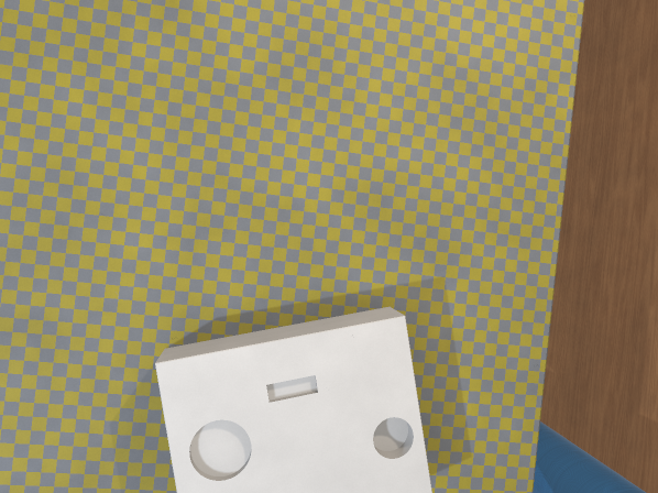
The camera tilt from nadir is 9 deg.
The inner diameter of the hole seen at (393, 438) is 1 inch.
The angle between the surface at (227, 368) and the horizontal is 0 deg.
